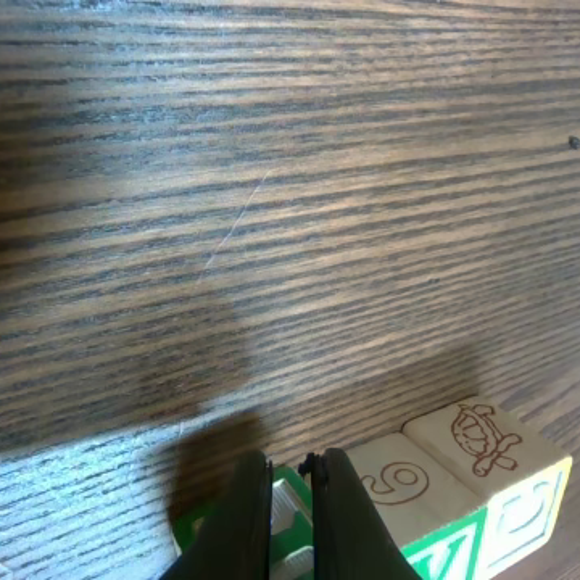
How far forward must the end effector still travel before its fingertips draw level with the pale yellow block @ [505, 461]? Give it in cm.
2.4
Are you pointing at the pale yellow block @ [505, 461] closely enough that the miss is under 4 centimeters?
No.
